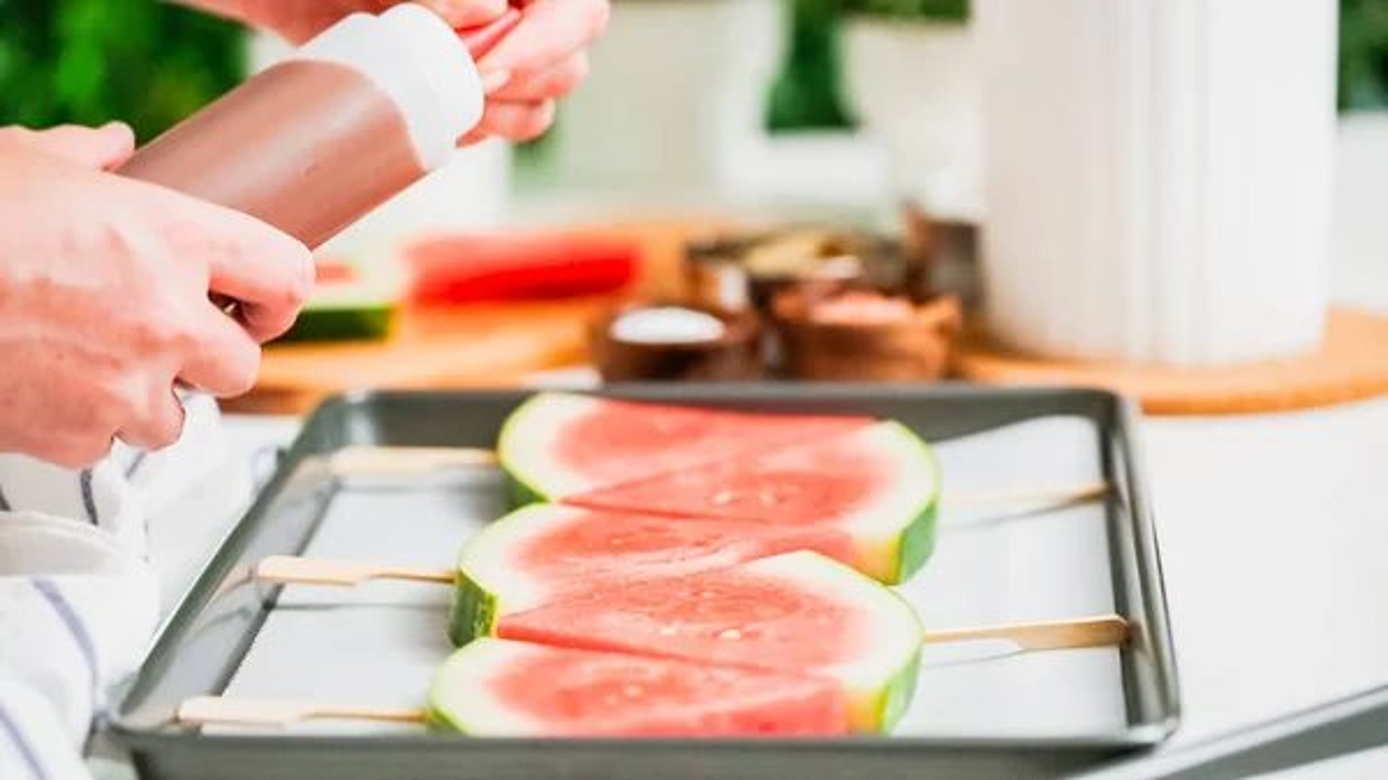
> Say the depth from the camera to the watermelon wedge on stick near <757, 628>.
Roughly 0.914 metres.
